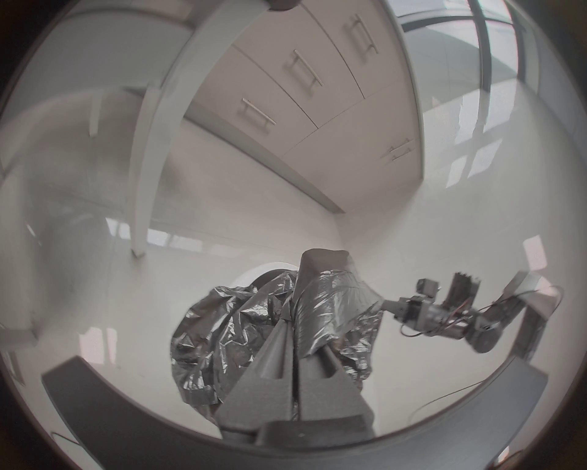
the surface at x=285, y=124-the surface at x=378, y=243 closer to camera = The surface at x=285, y=124.
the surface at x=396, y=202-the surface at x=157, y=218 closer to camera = The surface at x=157, y=218.
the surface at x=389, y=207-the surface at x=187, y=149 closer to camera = The surface at x=187, y=149.
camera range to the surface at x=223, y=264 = 42.5 cm.
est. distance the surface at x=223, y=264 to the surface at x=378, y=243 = 103.3 cm.
